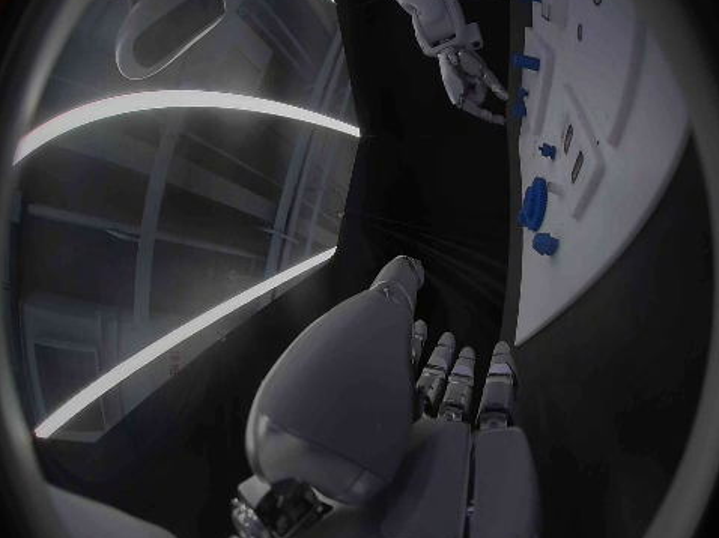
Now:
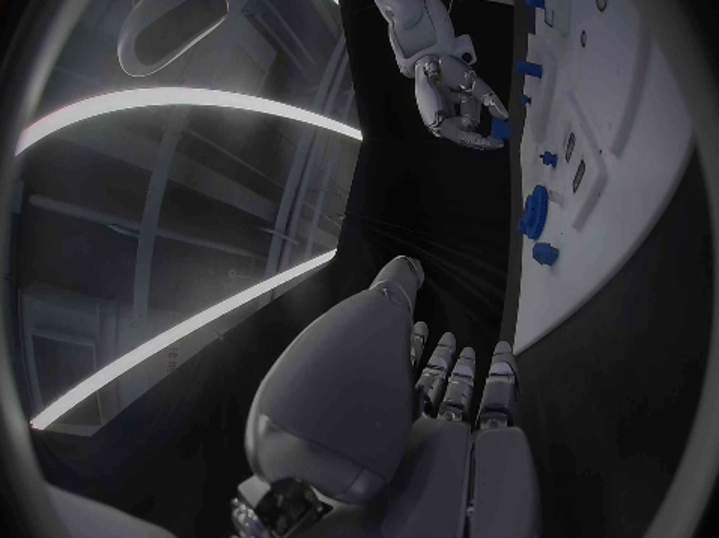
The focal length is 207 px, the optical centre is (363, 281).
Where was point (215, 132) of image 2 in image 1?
[213, 134]
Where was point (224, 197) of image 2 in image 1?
[223, 198]
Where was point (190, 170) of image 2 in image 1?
[188, 172]
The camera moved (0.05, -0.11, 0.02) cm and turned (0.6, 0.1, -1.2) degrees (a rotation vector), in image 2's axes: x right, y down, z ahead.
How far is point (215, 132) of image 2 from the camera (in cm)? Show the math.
Match in image 1: (213, 134)
Lens distortion: too large to triangulate
Depth ~ 157.6 cm
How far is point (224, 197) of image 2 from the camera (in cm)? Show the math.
Match in image 1: (223, 198)
Lens distortion: too large to triangulate
Depth ~ 179.7 cm
